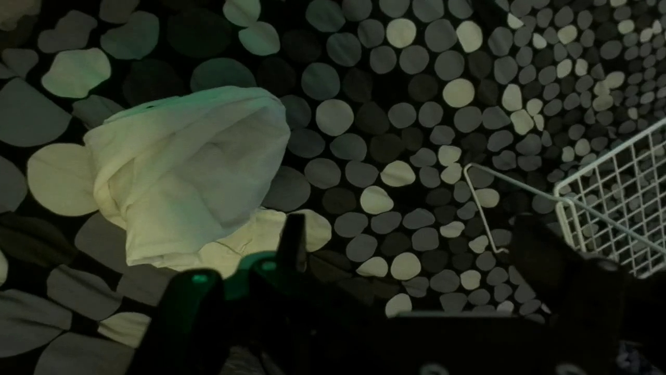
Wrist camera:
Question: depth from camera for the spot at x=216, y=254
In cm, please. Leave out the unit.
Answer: 55.1

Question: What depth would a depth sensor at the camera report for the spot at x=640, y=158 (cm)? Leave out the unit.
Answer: 68.3

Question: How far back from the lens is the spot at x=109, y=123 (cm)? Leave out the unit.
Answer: 42.6

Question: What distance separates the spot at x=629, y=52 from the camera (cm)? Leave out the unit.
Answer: 63.0

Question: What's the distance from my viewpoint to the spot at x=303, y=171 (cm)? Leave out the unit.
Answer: 56.5

